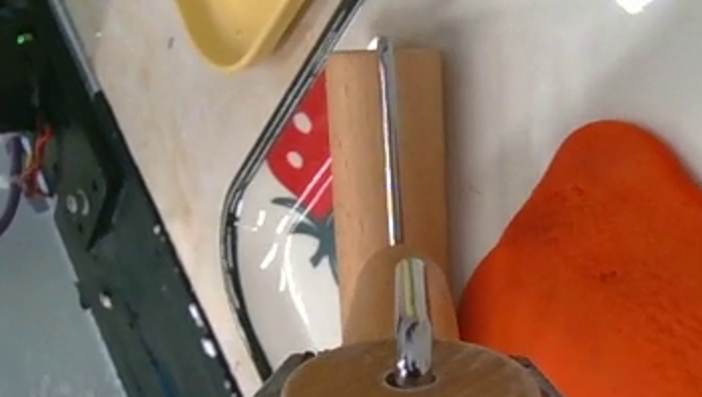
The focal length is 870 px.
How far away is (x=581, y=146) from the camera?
0.198 m

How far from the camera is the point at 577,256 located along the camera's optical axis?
0.204 metres

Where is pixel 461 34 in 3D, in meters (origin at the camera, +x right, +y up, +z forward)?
(0.029, 0.042, 0.226)

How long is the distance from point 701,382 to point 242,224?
20.4cm

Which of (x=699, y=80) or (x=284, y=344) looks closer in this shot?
(x=699, y=80)

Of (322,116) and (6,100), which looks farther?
(6,100)

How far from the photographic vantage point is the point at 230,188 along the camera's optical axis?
14.07 inches

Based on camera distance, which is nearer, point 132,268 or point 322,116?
point 322,116

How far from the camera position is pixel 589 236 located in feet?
0.657

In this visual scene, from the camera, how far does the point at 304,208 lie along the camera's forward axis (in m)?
0.303

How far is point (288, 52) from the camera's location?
302mm

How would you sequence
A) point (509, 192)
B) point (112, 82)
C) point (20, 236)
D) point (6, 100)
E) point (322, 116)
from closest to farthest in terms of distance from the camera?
point (509, 192) → point (322, 116) → point (112, 82) → point (6, 100) → point (20, 236)

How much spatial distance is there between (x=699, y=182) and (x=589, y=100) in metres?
0.033

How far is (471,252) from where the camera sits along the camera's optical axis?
0.237 m

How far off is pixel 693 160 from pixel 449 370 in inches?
4.00

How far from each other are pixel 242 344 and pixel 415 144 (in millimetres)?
180

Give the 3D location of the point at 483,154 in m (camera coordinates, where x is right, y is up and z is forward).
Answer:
(0.035, 0.011, 0.227)

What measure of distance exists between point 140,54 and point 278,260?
13.5 cm

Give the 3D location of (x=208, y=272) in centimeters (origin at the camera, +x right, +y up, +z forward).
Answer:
(-6.2, -3.3, 38.9)

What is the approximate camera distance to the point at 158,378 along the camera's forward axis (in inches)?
17.50

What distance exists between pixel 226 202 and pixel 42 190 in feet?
0.712

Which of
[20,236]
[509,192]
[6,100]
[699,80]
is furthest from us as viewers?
[20,236]

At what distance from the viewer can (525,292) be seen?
0.221 metres
